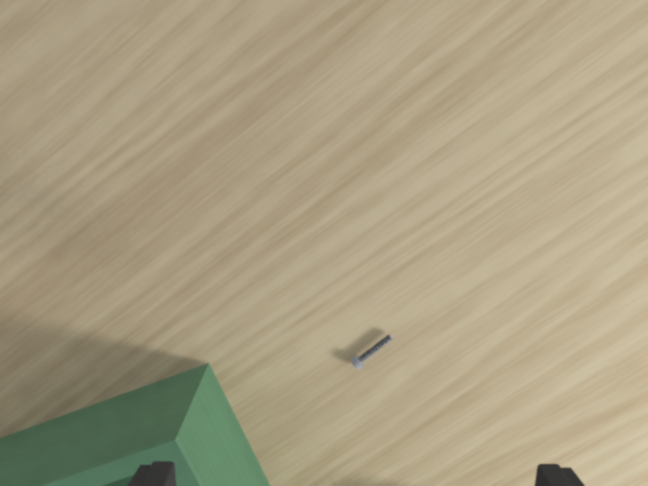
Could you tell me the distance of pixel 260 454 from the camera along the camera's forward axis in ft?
0.834

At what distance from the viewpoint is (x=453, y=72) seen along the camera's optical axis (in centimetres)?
20.7

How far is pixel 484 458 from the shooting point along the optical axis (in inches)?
9.97

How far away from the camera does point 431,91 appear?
0.209 m

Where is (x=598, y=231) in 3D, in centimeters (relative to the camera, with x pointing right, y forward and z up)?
(11.0, 22.3, 0.5)

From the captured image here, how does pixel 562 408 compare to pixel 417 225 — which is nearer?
pixel 417 225

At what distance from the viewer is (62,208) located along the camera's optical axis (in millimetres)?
224

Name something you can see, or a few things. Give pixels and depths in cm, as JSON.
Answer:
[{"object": "bolt", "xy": [370, 352], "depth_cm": 23.5}]

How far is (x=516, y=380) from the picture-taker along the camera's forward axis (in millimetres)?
242

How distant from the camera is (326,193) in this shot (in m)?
0.221

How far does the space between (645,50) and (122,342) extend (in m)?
0.236

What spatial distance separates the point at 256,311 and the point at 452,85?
11.9 centimetres

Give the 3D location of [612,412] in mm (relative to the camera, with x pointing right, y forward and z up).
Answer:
(127, 246, -75)

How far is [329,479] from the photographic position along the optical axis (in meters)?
0.258

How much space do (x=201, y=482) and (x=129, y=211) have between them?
0.107 m

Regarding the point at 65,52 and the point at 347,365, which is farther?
the point at 347,365

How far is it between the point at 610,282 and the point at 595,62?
0.088 metres
